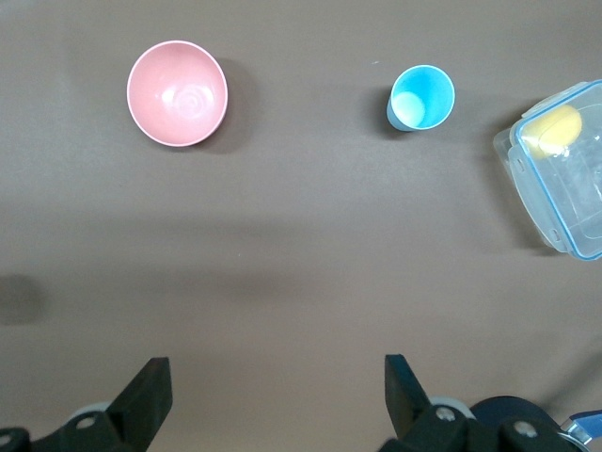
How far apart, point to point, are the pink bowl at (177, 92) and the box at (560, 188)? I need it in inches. About 21.1 in.
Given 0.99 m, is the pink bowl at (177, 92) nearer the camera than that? Yes
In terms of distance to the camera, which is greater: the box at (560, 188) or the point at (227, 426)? The point at (227, 426) is the farther one.
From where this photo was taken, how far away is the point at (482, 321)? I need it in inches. Depth: 21.5 in.
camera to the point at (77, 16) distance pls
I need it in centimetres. It's roughly 51.7 cm from the lens.
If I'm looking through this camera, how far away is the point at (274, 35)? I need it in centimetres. Looks like 51.0 cm.
